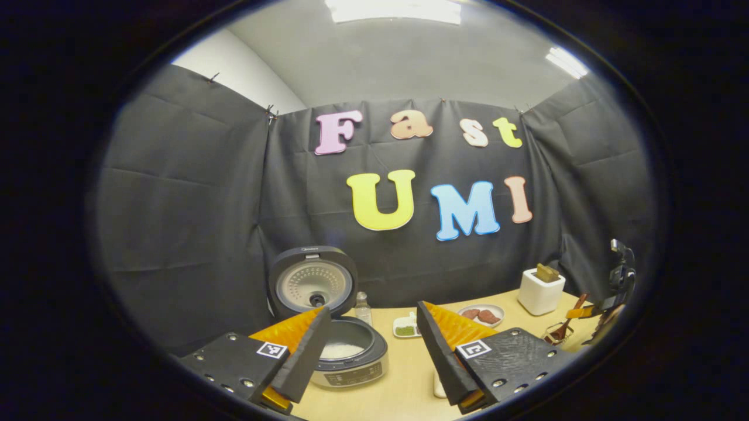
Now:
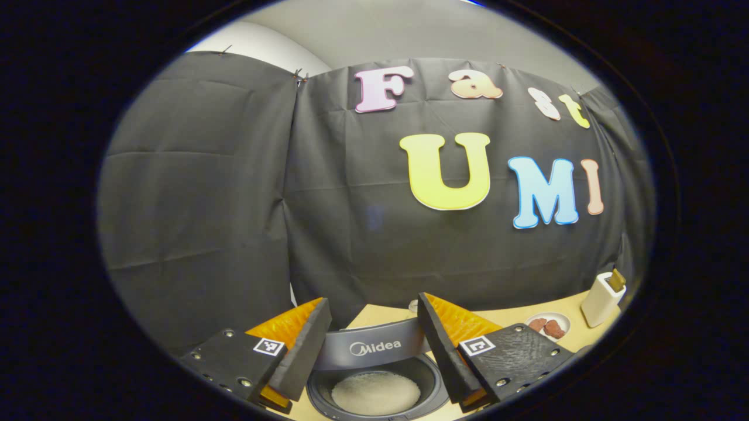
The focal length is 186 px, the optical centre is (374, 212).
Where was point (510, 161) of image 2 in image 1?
[433, 189]
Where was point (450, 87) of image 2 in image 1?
[390, 129]
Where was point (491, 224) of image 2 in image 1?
[420, 237]
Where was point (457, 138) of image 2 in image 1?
[390, 175]
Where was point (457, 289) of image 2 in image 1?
[396, 288]
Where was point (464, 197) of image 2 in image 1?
[394, 220]
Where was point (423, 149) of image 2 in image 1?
[363, 186]
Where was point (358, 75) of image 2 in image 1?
[319, 118]
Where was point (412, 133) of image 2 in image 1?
[356, 173]
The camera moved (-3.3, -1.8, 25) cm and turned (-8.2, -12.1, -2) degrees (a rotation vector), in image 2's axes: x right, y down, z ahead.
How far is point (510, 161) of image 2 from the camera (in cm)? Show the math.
In image 1: (433, 189)
Lens distortion: too large to triangulate
Estimated depth ~ 54.3 cm
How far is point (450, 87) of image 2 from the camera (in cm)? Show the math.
In image 1: (390, 129)
Lens distortion: too large to triangulate
Estimated depth ~ 62.5 cm
